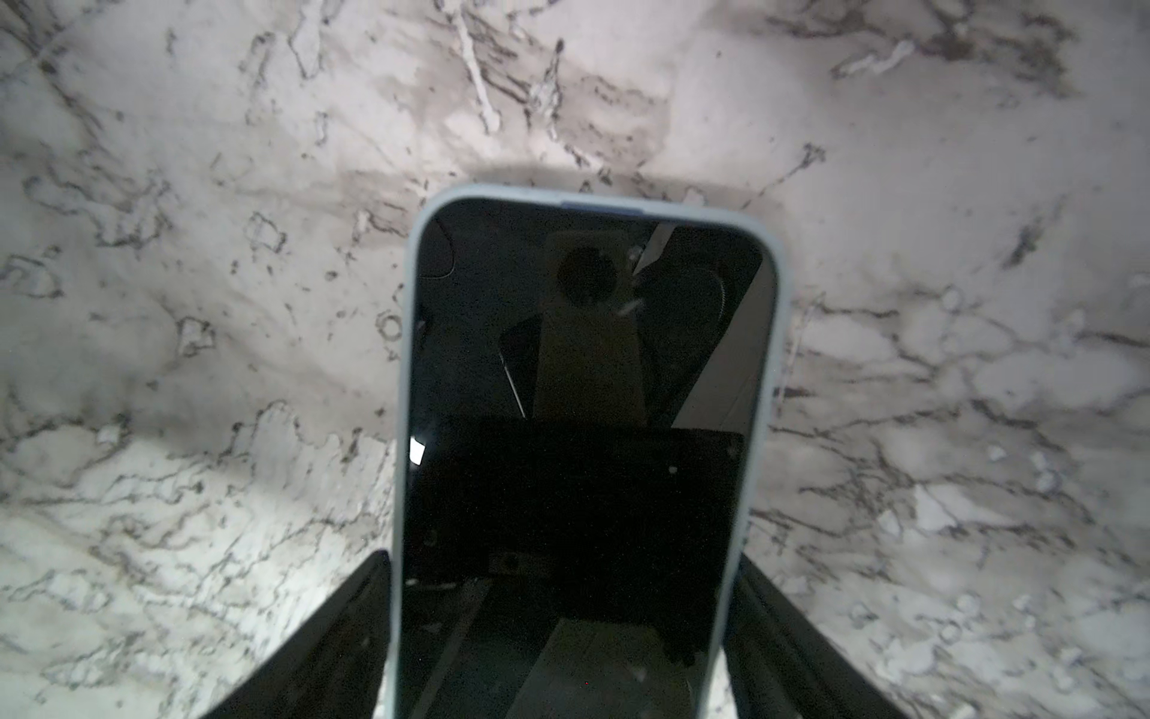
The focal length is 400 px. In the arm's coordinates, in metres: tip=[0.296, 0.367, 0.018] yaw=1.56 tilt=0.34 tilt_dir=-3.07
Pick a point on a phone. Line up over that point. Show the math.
Phone: at (505, 603)
Spot straight below the gripper: (554, 575)
Error right in the picture ≈ -0.010 m
Error up in the picture ≈ 0.001 m
Picture right, in the arm's axes = (cos(yaw), sin(yaw)) = (cos(1.56), sin(1.56)) = (0.011, 1.000)
Picture up, in the arm's axes = (-sin(yaw), cos(yaw)) = (-1.000, 0.011)
Move = error right * picture right + error up * picture up = -0.010 * (0.011, 1.000) + 0.001 * (-1.000, 0.011) = (-0.001, -0.010) m
Goal = tip + move = (0.296, 0.367) + (-0.001, -0.010) = (0.295, 0.357) m
Distance to move = sqrt((-0.001)^2 + (-0.010)^2) = 0.010 m
Lined up before moving (within 0.02 m)? 0.010 < 0.02, so yes
